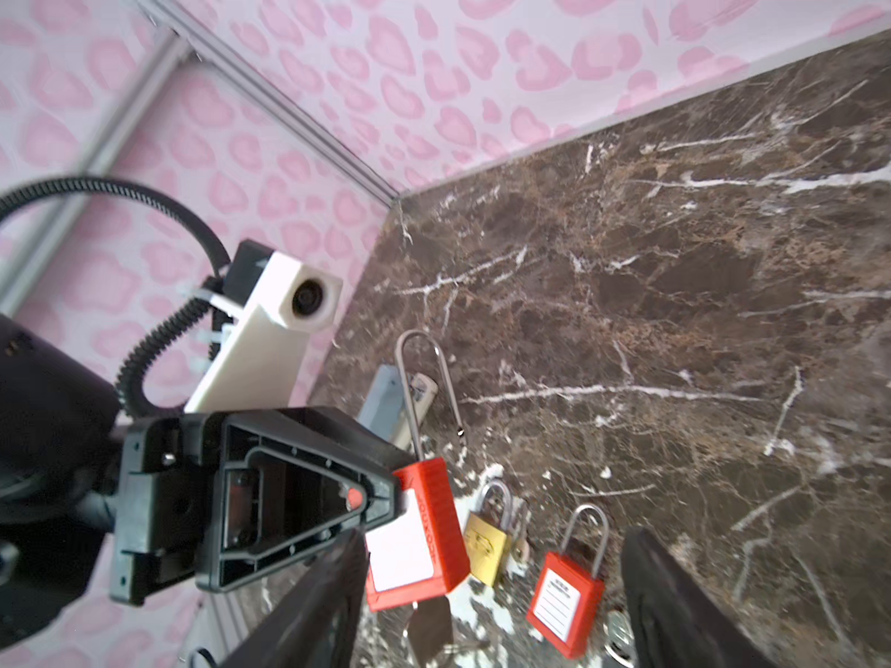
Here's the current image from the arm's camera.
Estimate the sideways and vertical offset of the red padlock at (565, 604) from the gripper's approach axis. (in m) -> 0.052 metres right / 0.175 metres down
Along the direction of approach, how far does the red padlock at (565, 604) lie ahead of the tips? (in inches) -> 3.4 inches
